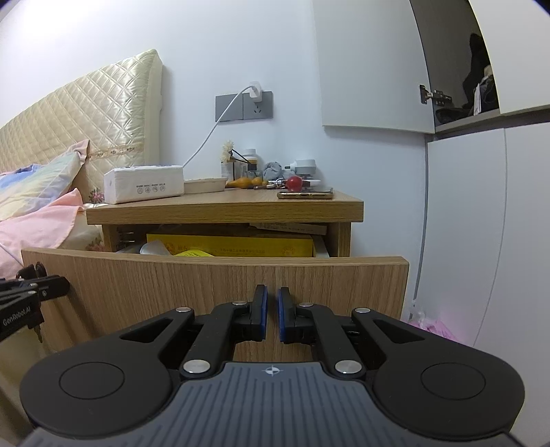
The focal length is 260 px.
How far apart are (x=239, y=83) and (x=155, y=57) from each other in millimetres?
298

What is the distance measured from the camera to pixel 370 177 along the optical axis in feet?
2.291

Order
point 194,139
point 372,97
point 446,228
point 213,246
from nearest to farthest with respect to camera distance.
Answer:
1. point 213,246
2. point 446,228
3. point 372,97
4. point 194,139

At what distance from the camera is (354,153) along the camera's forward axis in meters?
0.688

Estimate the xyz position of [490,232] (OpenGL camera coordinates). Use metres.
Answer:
(0.434, -0.003, -0.381)

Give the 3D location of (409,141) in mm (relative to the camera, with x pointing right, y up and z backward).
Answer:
(405, 267, -659)

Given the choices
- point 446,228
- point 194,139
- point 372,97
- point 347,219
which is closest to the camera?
point 347,219

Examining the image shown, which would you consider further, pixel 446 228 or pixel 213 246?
pixel 446 228

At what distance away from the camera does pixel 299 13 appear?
1.965 feet

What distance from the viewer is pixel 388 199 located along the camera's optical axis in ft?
2.315

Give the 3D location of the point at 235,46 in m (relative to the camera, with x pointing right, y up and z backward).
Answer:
(-0.118, 0.572, -0.647)

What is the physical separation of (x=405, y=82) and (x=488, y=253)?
20.87 inches

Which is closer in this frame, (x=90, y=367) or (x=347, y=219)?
(x=90, y=367)

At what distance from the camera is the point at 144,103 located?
61.5cm

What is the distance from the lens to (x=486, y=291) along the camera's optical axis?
379 millimetres

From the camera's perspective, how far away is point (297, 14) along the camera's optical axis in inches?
23.65

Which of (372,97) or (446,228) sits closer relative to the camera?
(446,228)

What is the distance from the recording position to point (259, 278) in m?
0.146

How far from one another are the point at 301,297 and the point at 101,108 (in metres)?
0.818

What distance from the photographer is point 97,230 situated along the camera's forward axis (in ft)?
1.471

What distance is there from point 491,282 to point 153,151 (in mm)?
914

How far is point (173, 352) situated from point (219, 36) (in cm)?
88.4

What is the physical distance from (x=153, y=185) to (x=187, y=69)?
20.56 inches
